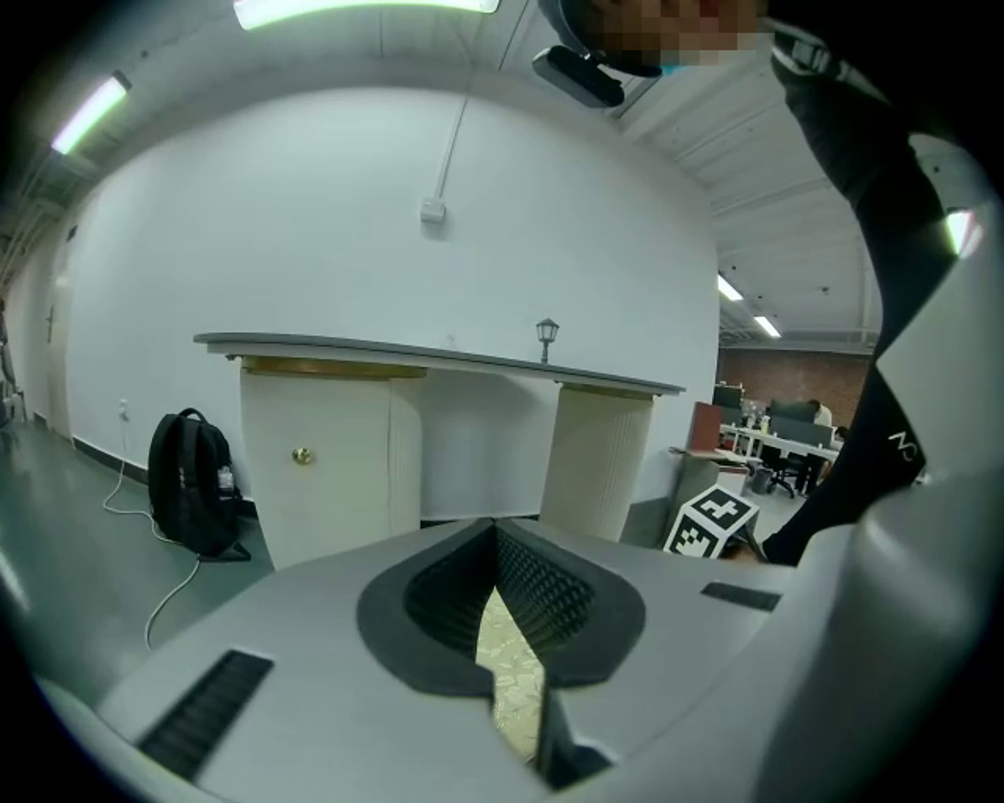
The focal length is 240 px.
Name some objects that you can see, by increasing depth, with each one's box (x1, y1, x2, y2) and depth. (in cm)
1. white desk: [195, 332, 684, 568]; 30.7 cm
2. white wall socket box: [420, 198, 447, 223]; 72.4 cm
3. small black lantern: [537, 318, 560, 364]; 78.9 cm

